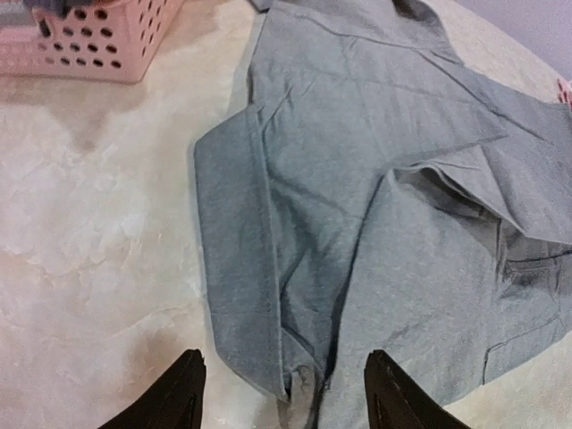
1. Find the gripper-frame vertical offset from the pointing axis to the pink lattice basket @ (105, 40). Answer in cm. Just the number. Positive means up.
12.2
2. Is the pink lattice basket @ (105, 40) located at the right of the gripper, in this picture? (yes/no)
No
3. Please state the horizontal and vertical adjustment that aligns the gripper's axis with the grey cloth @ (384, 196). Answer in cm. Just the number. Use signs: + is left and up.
(-5.9, 2.1)
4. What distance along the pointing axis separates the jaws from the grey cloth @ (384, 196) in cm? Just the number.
9.9
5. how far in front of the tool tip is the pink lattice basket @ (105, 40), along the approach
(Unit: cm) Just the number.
11.8
